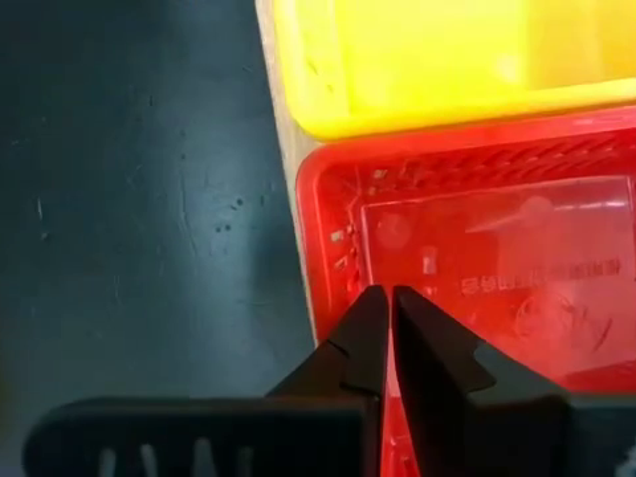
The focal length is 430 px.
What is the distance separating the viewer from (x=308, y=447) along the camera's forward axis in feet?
0.117

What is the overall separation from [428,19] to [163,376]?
200 millimetres

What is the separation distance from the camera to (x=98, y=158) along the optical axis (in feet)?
0.695

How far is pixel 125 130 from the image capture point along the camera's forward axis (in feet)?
0.691

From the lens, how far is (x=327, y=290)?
101mm

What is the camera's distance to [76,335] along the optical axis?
0.712ft

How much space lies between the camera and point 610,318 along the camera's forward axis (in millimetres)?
158

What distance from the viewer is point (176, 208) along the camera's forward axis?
8.34 inches

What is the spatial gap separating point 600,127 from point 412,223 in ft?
0.233

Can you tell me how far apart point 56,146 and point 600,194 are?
236 mm

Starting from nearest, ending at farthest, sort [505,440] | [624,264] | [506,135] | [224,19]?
[505,440] → [506,135] → [624,264] → [224,19]

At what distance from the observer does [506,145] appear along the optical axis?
9.9cm

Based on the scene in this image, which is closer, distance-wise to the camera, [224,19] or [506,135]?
[506,135]

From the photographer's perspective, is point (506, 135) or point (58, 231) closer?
point (506, 135)

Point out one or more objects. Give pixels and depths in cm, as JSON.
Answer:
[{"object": "red basket", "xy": [558, 265], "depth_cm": 15.7}]

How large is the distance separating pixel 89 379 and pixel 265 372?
0.276 feet

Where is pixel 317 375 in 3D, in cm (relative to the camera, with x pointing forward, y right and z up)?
(6.4, 0.0, -2.0)

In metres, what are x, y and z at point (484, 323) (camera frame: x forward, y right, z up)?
(0.158, 0.063, -0.032)
